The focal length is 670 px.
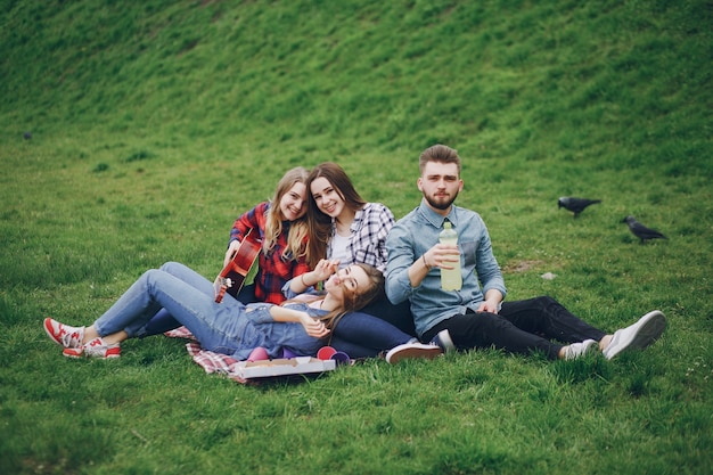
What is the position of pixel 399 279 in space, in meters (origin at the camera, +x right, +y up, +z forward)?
(0.35, -0.34, 5.38)

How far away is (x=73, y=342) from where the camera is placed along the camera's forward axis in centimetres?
577

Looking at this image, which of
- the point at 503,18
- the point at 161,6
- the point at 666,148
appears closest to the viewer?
the point at 666,148

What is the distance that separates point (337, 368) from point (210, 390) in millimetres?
1011

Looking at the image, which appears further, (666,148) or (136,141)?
(136,141)

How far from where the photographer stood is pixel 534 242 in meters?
10.1

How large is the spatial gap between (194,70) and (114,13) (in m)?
7.65

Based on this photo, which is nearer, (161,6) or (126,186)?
(126,186)

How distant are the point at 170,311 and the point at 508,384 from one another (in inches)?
115

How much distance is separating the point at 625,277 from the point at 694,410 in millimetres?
4069

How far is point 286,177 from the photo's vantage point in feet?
21.5

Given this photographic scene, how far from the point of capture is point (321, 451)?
4.15 m

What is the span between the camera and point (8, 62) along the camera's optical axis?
86.6 feet

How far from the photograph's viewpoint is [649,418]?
14.5 feet

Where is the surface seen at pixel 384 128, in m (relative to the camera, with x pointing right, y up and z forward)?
(0.69, 2.70, 16.44)

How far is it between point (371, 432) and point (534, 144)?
36.6ft

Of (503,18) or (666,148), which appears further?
(503,18)

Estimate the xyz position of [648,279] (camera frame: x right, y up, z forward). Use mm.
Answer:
(3573, -515, 8133)

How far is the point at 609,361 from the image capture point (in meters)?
5.02

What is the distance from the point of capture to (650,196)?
11656 mm

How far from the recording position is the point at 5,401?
4.72 m

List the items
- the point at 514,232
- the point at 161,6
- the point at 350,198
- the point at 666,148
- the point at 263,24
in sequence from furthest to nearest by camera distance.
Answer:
the point at 161,6 → the point at 263,24 → the point at 666,148 → the point at 514,232 → the point at 350,198

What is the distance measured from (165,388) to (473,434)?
2.37 meters
